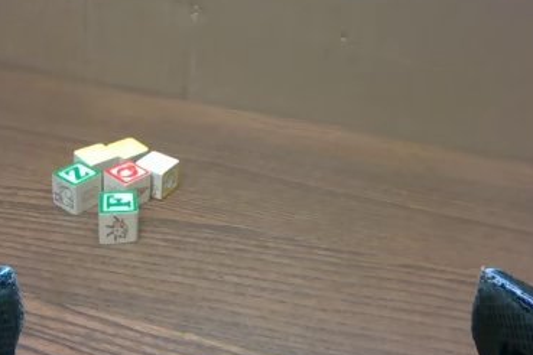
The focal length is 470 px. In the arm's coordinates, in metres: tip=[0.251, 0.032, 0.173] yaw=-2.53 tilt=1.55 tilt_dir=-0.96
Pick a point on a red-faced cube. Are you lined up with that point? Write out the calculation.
Red-faced cube: at (127, 176)
Spot straight below the gripper: below the picture
Error right in the picture ≈ -0.085 m
Error up in the picture ≈ 0.276 m
Picture right, in the arm's axes = (cos(yaw), sin(yaw)) = (cos(-2.53), sin(-2.53)) = (-0.819, -0.574)
Picture up, in the arm's axes = (-sin(yaw), cos(yaw)) = (0.574, -0.819)
Move = error right * picture right + error up * picture up = -0.085 * (-0.819, -0.574) + 0.276 * (0.574, -0.819) = (0.228, -0.177) m
Target = tip + move = (0.251, 0.032) + (0.228, -0.177) = (0.479, -0.145) m
Distance to move = sqrt(0.228^2 + (-0.177)^2) = 0.289 m
Lined up (within 0.02 m)? 0.289 >= 0.02, so no
